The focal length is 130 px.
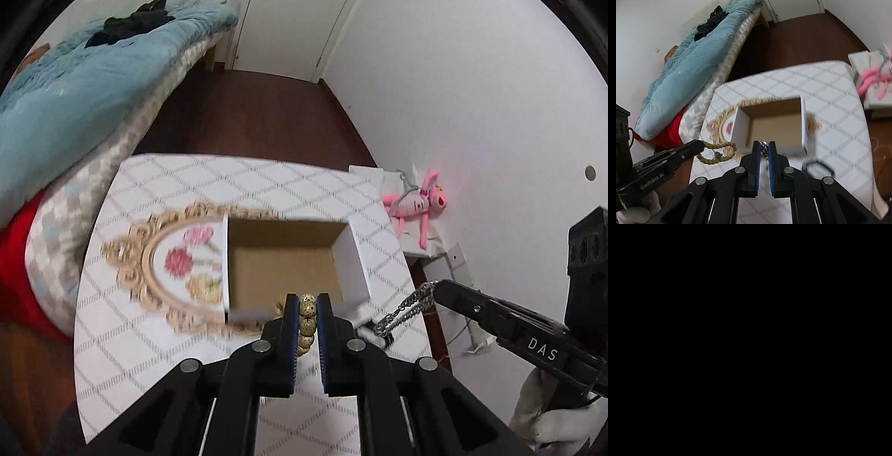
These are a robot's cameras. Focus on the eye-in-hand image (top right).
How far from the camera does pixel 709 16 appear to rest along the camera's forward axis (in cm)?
168.5

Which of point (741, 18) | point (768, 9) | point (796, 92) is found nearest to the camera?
point (796, 92)

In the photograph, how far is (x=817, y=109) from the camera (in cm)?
31.6

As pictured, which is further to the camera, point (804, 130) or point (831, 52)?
point (831, 52)

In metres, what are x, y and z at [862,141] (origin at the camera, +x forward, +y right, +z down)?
(0.214, 0.251, 0.069)

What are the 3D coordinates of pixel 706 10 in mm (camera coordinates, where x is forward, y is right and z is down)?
(1585, -865, -1745)

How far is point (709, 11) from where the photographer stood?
159.7cm

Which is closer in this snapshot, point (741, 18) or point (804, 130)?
point (804, 130)

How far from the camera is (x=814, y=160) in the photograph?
0.839 ft

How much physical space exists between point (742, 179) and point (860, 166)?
0.912 ft

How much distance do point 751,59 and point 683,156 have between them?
1.462 metres

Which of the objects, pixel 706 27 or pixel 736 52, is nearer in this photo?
pixel 736 52

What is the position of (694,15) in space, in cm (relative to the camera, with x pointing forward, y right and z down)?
(165.4, -114.6, -175.2)

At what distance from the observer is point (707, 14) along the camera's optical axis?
1.655 metres

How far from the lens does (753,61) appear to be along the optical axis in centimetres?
140.2

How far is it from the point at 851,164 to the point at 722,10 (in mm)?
2097

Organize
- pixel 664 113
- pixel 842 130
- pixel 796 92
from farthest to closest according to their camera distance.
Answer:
1. pixel 664 113
2. pixel 796 92
3. pixel 842 130

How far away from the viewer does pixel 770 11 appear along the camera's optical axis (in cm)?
164.8

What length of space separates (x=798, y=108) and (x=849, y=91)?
16.8 centimetres

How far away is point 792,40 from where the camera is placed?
1.305 m

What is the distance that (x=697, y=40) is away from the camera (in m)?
1.322

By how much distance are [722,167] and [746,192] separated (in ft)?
1.102

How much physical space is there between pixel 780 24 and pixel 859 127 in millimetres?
2128
